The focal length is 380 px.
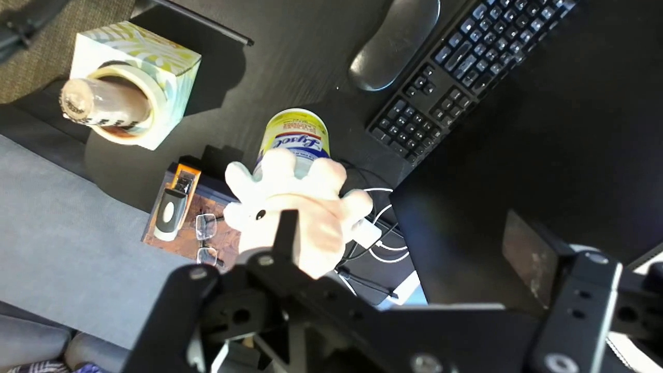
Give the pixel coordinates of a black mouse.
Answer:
(393,47)

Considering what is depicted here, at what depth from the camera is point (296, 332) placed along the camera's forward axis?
97 mm

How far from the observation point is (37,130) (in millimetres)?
1008

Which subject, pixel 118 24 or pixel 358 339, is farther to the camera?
pixel 118 24

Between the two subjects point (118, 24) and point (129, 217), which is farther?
point (129, 217)

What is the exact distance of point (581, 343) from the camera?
7.5cm

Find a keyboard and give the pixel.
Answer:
(465, 68)

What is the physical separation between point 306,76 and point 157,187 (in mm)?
335

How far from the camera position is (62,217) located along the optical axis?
1.040m

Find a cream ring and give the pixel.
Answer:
(158, 101)

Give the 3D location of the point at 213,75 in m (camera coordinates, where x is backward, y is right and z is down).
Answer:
(-0.588, -0.186, -0.174)

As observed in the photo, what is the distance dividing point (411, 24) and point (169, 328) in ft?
1.742

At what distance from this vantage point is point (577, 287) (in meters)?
0.096

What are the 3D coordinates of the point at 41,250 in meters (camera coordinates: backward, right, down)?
(-1.089, -0.835, 0.180)

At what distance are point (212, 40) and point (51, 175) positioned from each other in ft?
2.340

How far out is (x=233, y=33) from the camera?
55.8 cm

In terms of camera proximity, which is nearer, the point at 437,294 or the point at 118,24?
the point at 437,294

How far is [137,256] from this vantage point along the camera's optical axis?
1113mm

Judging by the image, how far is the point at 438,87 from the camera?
58.8 cm

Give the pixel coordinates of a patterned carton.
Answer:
(181, 101)

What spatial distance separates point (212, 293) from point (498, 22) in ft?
1.903
